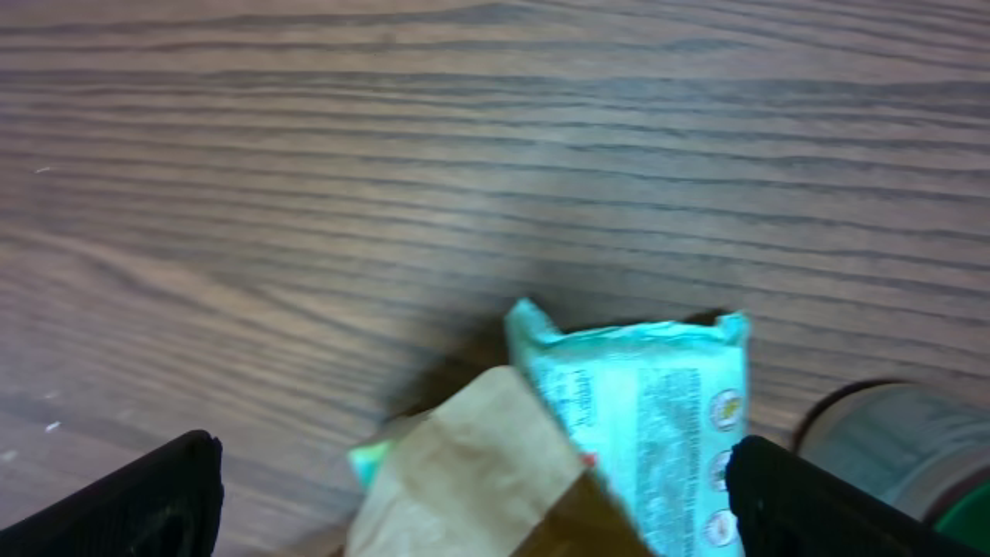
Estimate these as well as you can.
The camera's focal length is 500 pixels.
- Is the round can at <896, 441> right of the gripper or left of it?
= right
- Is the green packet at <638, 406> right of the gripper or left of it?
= right
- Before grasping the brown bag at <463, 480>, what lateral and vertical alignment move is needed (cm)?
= left 0.8, then down 4.1
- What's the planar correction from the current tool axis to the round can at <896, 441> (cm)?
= right 11.0, then down 2.6
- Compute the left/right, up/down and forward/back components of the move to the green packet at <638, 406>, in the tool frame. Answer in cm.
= right 4.4, then down 2.7, then forward 4.9
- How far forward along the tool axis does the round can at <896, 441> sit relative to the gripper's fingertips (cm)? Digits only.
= 3.3
